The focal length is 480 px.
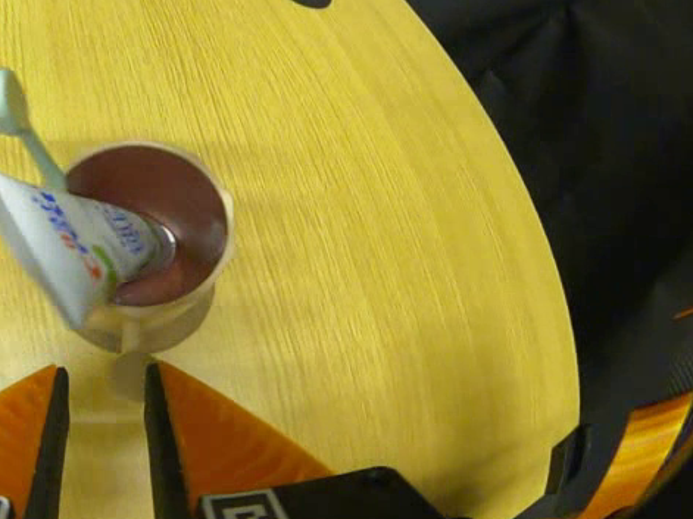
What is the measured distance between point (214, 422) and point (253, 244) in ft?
0.616

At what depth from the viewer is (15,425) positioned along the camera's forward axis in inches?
3.70

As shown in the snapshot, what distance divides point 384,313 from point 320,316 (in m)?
0.051

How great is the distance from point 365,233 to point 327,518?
0.274 metres

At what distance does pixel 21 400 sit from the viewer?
10.6cm

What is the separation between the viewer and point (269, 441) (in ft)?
0.377

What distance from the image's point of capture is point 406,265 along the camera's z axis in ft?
1.155

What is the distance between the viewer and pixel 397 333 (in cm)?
32.9

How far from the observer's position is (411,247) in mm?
360

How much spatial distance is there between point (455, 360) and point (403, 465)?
91mm

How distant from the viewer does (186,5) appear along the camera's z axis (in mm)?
329

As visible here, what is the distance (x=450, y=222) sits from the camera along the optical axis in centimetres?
39.1

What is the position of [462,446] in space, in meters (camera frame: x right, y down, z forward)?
(0.107, 0.156, 0.330)

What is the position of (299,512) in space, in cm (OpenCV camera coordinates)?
(-0.2, 5.7, 8.3)

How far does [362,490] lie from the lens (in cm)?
9.3

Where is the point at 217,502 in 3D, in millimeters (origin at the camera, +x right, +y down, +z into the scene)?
(-19, 56, 82)
